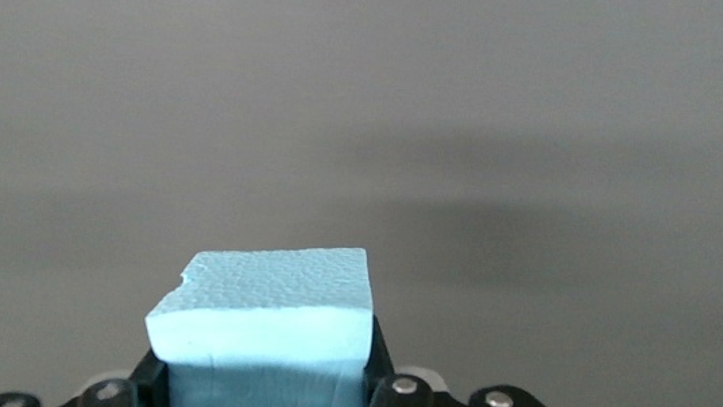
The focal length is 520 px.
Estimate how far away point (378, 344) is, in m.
0.138
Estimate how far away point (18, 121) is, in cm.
43.8
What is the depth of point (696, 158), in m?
0.418
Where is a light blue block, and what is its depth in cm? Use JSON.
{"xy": [263, 336], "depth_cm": 12.1}
